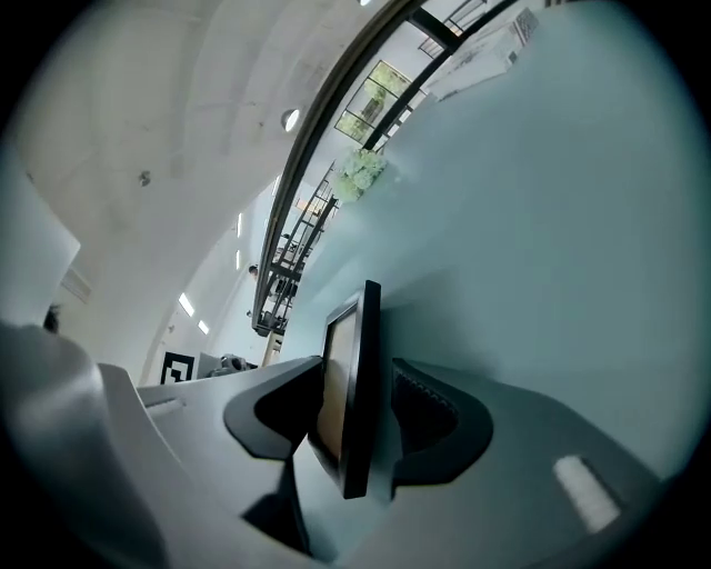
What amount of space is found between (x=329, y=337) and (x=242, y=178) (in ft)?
15.064

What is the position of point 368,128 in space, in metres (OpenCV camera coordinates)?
(0.460, -5.297, 4.778)

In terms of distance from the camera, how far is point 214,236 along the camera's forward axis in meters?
2.419

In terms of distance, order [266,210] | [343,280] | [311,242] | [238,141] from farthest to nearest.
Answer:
[266,210] → [238,141] → [311,242] → [343,280]

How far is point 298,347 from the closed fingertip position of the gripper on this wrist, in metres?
0.291

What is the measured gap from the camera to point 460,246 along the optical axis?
9.7cm

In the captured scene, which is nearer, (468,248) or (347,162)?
(468,248)

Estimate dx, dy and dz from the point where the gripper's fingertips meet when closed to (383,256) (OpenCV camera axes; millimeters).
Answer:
(38, -75, 72)

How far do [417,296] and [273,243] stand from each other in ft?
3.085

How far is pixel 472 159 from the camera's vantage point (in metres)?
0.107

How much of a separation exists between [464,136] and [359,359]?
8.96 inches

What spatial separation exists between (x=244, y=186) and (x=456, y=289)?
4.516 metres

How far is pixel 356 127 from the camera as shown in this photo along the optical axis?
4.731 metres

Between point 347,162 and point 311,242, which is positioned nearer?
point 347,162

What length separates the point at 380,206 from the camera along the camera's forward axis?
243 mm

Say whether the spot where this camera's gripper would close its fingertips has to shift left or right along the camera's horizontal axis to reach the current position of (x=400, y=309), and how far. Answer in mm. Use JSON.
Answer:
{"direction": "right", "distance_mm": 42}

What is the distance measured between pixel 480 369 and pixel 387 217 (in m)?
0.192

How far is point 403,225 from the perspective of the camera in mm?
167

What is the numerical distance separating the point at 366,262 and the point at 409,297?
9.8 cm

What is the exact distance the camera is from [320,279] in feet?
1.300

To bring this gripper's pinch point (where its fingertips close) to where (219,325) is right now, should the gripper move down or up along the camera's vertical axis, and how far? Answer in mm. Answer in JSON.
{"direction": "down", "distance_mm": 1772}

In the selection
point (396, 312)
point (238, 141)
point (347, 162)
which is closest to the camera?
point (396, 312)

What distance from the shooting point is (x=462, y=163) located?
0.116 m

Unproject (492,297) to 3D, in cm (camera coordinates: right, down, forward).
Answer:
(6.9, 1.0, 6.9)

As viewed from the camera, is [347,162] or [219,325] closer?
[347,162]

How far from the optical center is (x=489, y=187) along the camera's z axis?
0.287 ft

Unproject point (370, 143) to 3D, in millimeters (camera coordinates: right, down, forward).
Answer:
(54, -472, 500)
